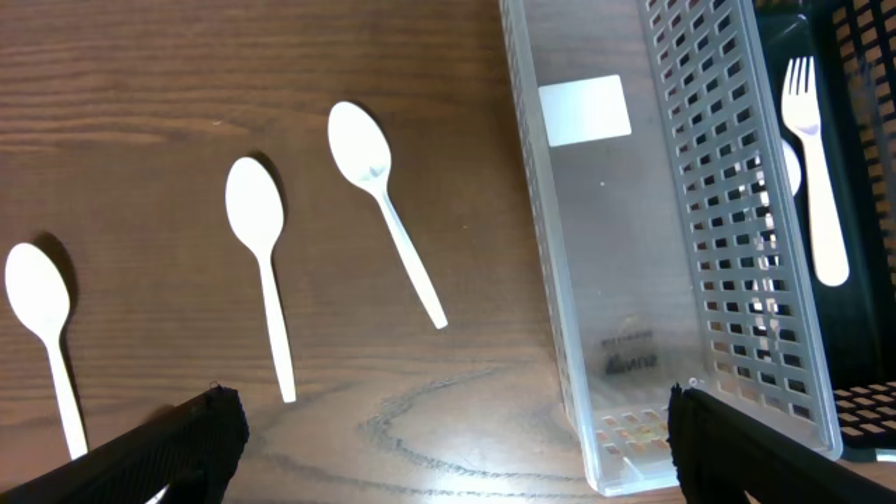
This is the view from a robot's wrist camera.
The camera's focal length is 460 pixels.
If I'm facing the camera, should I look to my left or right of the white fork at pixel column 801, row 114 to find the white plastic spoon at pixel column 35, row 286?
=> right
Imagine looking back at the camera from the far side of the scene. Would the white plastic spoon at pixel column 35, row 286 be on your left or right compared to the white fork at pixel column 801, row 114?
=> right
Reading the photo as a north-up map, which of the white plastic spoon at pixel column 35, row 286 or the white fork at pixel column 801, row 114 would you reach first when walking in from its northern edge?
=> the white fork
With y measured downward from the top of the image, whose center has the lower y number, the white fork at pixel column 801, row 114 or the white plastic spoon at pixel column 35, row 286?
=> the white fork
